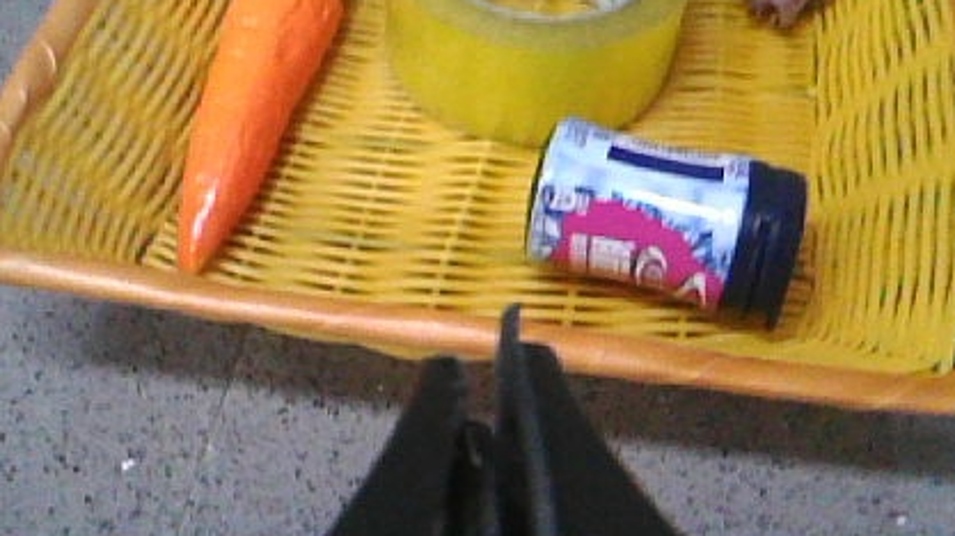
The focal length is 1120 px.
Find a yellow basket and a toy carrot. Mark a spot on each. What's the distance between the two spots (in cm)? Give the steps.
Yellow basket: pixel (381, 237), depth: about 37.6 cm
Toy carrot: pixel (285, 10), depth: about 39.8 cm
Difference across the image: about 8.6 cm
Depth difference = 39.8 - 37.6 = 2.2 cm
Total distance = sqrt(difference across the image^2 + depth difference^2) = sqrt(8.6^2 + 2.2^2) = 8.9 cm
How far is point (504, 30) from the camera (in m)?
0.368
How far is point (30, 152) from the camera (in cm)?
33.3
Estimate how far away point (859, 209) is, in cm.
36.0
